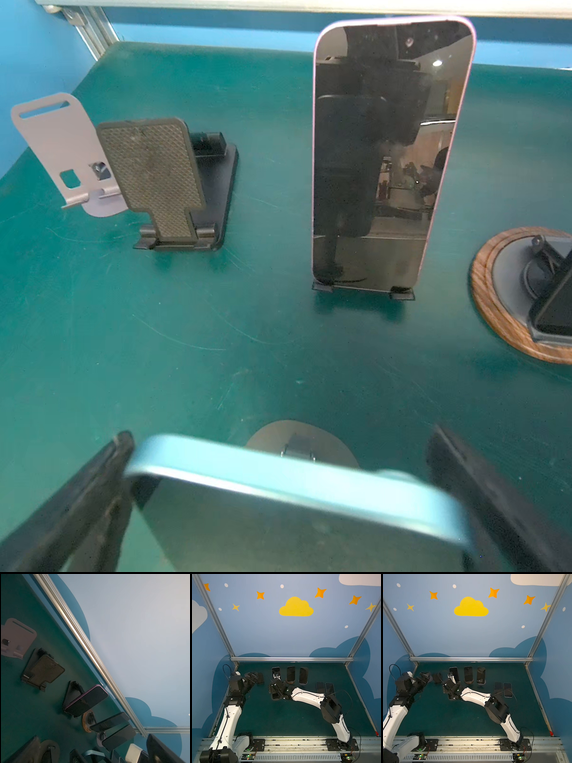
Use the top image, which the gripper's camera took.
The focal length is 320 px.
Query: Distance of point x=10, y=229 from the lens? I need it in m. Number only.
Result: 0.322
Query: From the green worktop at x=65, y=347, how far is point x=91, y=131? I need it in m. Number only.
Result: 0.168
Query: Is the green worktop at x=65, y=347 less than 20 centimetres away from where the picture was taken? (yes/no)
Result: No
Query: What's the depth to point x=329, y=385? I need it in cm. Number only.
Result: 22.7
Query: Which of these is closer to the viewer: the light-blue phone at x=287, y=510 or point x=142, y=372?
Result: light-blue phone at x=287, y=510
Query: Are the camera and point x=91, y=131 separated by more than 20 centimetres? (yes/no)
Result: Yes
